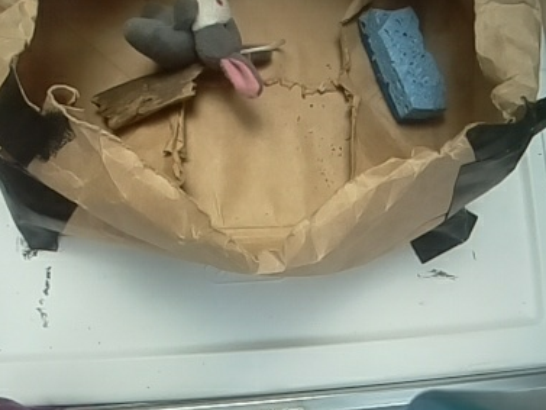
Point to a sponge, then give the depth in centimeters.
Answer:
(403,63), 28.7 centimeters
what depth is the bunny at
[centimeters] Number only.
Answer:
26.1
